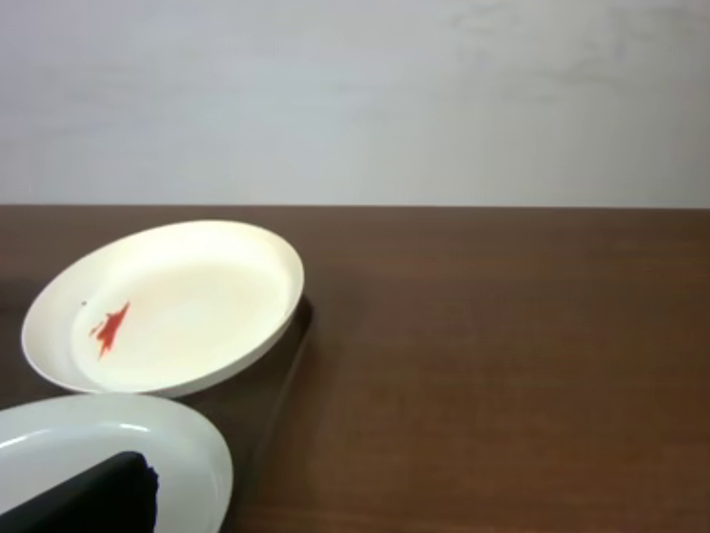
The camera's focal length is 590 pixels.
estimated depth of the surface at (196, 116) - 0.629 meters
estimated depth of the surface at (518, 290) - 0.462 meters
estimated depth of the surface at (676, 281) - 0.456 meters
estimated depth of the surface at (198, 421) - 0.326 meters
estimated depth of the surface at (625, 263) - 0.487 meters
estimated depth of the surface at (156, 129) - 0.644 meters
